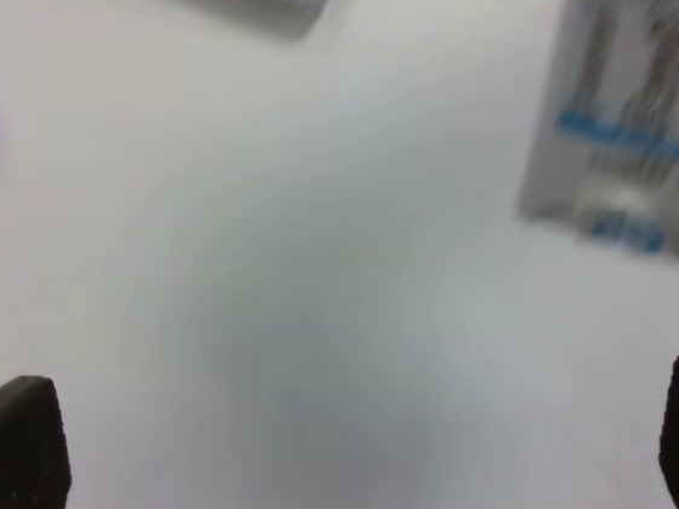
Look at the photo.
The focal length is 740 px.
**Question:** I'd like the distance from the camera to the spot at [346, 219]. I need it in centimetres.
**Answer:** 38.9 centimetres.

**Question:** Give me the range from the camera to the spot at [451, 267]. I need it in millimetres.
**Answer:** 379 millimetres.

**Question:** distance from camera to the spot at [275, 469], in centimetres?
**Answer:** 36.9 centimetres.

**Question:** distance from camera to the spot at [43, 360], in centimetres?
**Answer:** 39.2 centimetres.

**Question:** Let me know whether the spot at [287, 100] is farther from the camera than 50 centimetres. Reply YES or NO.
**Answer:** NO.

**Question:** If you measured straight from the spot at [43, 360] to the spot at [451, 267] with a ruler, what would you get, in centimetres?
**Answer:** 21.8 centimetres.

